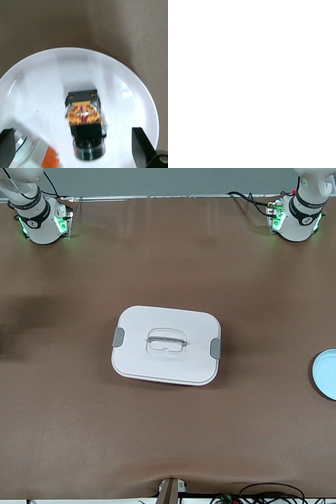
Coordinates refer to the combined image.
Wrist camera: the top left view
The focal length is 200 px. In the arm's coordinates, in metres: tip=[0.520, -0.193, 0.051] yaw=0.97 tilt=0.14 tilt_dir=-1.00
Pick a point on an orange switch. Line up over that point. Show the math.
Orange switch: pixel (85, 115)
Where the gripper would land: (76, 112)
Offset right in the picture ≈ 0.008 m
Offset up in the picture ≈ -0.002 m
Picture right, in the arm's axes = (cos(yaw), sin(yaw)) = (cos(0.97), sin(0.97)) = (0.565, 0.825)
Picture up, in the arm's axes = (-sin(yaw), cos(yaw)) = (-0.825, 0.565)
Move = offset right × picture right + offset up × picture up = 0.008 × (0.565, 0.825) + (-0.002) × (-0.825, 0.565) = (0.006, 0.005) m
Goal = tip + move = (0.520, -0.193) + (0.006, 0.005) = (0.526, -0.188) m
Length of the move = √(0.006² + 0.005²) = 0.008 m
Lined up already (within 0.02 m)? 0.008 < 0.02, so yes
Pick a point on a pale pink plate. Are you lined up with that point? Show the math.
Pale pink plate: pixel (136, 99)
Where the gripper would land: (76, 112)
Offset right in the picture ≈ 0.062 m
Offset up in the picture ≈ 0.005 m
Picture right, in the arm's axes = (cos(yaw), sin(yaw)) = (cos(0.97), sin(0.97)) = (0.565, 0.825)
Picture up, in the arm's axes = (-sin(yaw), cos(yaw)) = (-0.825, 0.565)
Move = offset right × picture right + offset up × picture up = 0.062 × (0.565, 0.825) + 0.005 × (-0.825, 0.565) = (0.031, 0.054) m
Goal = tip + move = (0.520, -0.193) + (0.031, 0.054) = (0.551, -0.139) m
Length of the move = √(0.031² + 0.054²) = 0.062 m
Lined up (within 0.02 m)? 0.062 ≥ 0.02, so no
